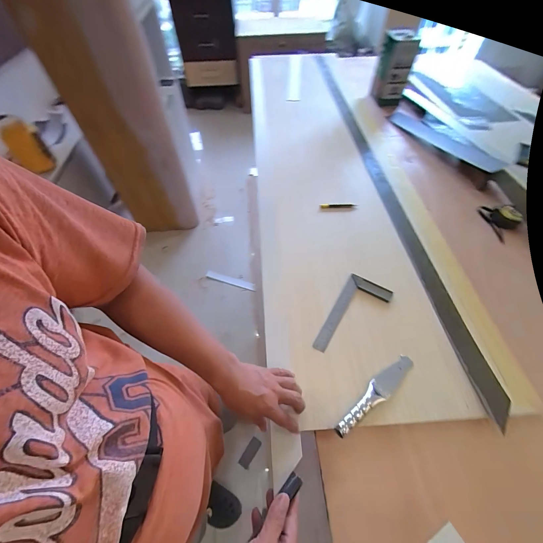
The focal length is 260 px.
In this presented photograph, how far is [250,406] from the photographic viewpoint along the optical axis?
0.39 metres

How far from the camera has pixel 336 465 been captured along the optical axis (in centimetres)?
44.6

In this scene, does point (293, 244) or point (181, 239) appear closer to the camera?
point (181, 239)

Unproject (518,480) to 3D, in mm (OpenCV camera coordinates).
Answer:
(390, 330, 408)

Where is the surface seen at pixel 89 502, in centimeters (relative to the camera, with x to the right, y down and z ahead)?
(-13.8, 17.6, 19.6)

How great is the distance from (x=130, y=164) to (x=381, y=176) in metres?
1.28

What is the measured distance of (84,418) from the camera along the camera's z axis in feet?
0.72

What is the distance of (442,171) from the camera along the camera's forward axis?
871mm

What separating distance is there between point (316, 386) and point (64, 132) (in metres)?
2.07

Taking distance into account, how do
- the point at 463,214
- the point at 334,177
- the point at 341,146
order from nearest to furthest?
the point at 463,214 < the point at 341,146 < the point at 334,177

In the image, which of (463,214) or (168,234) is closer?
(463,214)

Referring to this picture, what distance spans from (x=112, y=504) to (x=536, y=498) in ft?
1.91

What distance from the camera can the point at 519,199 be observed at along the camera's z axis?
0.75 metres

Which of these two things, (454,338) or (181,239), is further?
(181,239)

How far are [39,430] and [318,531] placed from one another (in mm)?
1147

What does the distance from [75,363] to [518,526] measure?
2.054 feet

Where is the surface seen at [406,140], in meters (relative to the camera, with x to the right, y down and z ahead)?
(0.537, -0.522, 1.028)

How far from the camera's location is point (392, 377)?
48.2 cm

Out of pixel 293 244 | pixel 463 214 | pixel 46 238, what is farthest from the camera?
pixel 293 244

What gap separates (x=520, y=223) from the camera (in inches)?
27.72

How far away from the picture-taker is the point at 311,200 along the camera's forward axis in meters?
1.75

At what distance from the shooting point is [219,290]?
1.53 meters

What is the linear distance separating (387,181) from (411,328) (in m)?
0.50
